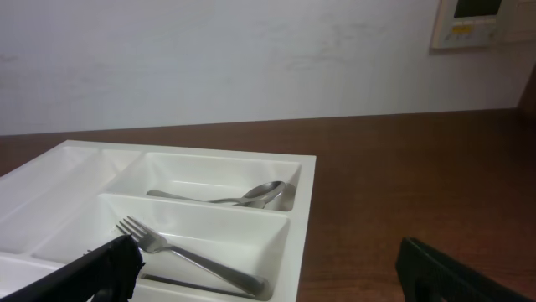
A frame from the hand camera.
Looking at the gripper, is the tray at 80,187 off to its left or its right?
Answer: left
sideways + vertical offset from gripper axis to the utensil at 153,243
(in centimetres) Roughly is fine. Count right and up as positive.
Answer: -13, -16
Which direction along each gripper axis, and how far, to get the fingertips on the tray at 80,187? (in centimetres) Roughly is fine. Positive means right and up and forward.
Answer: -27, -14, 26
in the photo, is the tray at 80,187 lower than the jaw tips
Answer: no
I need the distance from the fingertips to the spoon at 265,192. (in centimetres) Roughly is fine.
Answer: 27
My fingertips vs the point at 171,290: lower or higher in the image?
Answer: higher
